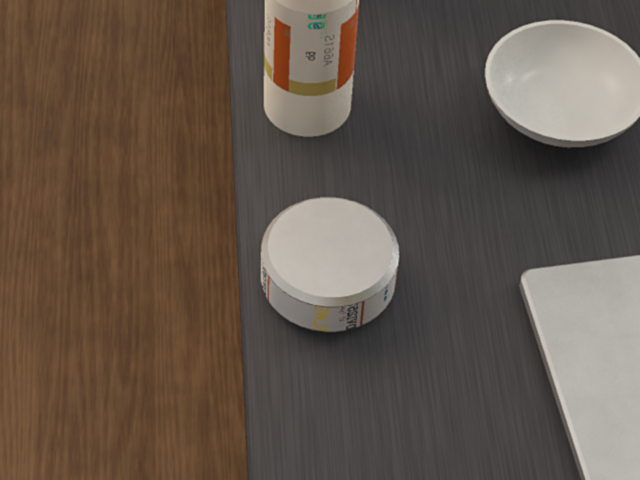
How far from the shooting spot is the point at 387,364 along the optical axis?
983mm

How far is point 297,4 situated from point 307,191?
0.430 feet

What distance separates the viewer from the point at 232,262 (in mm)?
2002

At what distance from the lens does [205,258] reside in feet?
6.577

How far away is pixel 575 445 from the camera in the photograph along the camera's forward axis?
3.086 ft

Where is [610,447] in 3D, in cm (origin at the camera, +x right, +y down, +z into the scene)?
(16.9, 12.1, 93.9)

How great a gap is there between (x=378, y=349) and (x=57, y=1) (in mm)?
1405

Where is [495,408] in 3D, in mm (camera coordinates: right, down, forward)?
(105, 101, 966)

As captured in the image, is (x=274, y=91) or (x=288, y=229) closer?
(x=288, y=229)

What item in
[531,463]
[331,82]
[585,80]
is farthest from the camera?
[585,80]

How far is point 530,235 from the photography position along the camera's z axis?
104.9 centimetres

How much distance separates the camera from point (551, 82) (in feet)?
3.701

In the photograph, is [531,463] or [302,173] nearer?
[531,463]

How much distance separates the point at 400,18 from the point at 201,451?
803 mm

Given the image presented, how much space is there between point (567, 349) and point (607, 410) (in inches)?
1.86

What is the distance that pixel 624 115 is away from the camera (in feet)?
3.606

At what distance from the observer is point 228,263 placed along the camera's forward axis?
6.566 feet

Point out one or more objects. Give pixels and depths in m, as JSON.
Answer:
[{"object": "can", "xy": [329, 264], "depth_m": 0.984}]
